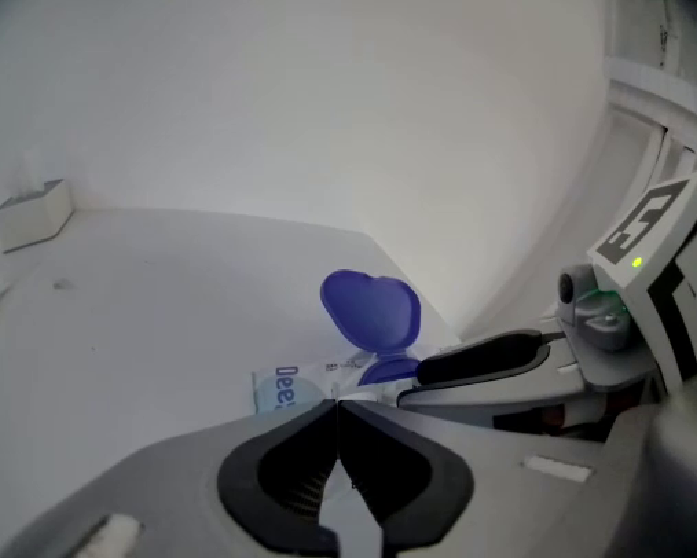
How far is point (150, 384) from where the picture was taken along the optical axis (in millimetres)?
104

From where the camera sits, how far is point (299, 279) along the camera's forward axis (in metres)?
0.274

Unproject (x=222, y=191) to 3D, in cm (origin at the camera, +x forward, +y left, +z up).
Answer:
(33.8, 23.3, 16.9)

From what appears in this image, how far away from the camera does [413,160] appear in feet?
1.463

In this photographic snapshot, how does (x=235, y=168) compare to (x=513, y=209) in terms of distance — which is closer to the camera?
(x=235, y=168)

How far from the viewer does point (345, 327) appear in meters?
0.151

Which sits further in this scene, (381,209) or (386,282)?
(381,209)

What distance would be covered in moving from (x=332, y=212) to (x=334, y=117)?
0.192m

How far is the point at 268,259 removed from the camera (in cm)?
28.8

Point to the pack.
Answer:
(285, 386)

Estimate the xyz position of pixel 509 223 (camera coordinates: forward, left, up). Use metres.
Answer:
(0.732, -0.654, 0.238)

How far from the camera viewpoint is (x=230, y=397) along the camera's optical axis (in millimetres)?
126

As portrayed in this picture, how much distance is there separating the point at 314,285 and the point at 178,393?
0.199 metres

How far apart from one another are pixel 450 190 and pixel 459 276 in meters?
0.414

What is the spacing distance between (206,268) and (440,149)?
0.547 m

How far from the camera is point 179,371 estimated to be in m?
0.123

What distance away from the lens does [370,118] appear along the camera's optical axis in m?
0.358

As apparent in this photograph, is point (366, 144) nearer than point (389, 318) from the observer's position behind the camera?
No
